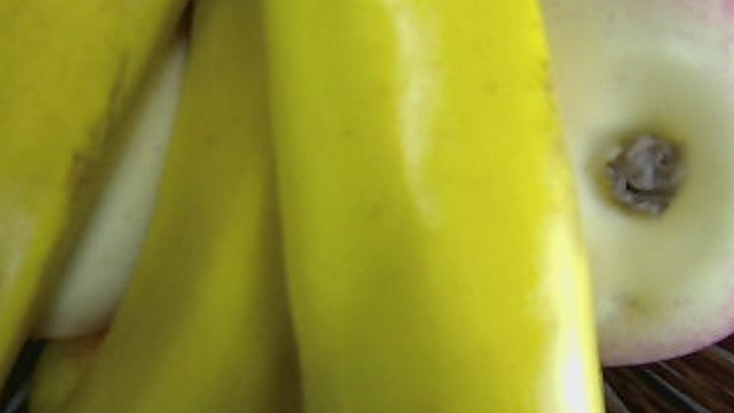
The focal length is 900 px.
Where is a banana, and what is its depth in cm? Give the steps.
Position in the image: (435, 257)
Opposite edges: (278, 162), (560, 127)
Size in the image = sqrt((560 - 278)**2 + (162 - 127)**2) = 284 px
Physical size ~ 3.8 cm
Depth = focal length * physical size / size in the image = 900 * 3.8 / 284 = 12.0 cm
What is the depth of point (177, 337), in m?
0.130
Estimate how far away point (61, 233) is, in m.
0.129
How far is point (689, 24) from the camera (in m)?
0.148
